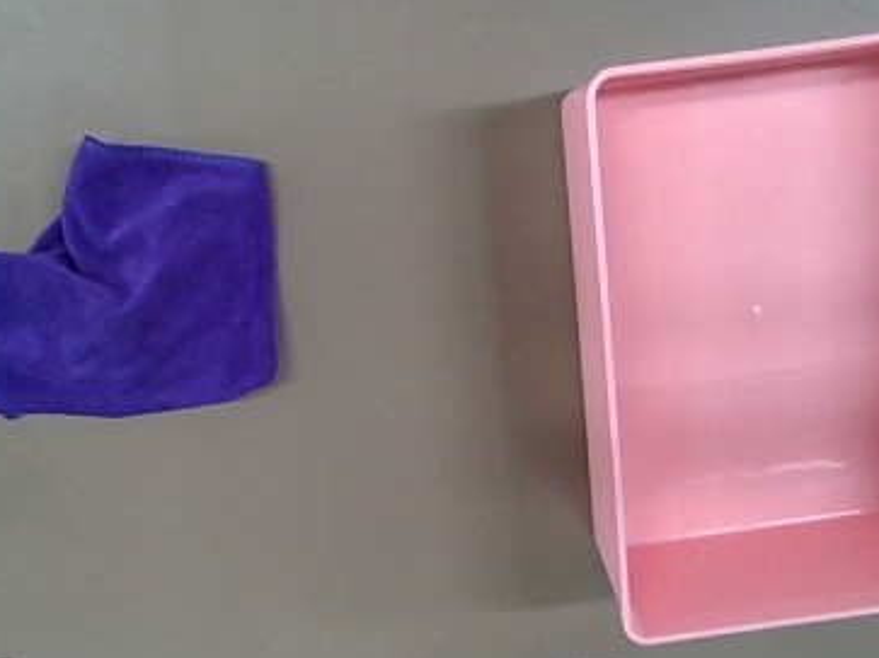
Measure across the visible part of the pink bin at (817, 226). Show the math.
Actual size ≈ 32.8 cm
Edges: (815, 45), (858, 612)
Size in the image = √((858 − 815)² + (612 − 45)²) = 569 px
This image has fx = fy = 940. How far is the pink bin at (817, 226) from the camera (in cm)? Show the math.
Depth = focal length × actual size / size in the image = 940 × 32.8 / 569 = 54.2 cm
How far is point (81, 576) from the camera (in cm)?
63.0
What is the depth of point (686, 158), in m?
0.564
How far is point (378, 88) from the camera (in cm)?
55.4
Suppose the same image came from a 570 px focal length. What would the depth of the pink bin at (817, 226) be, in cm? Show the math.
Depth = focal length × actual size / size in the image = 570 × 32.8 / 569 = 32.9 cm
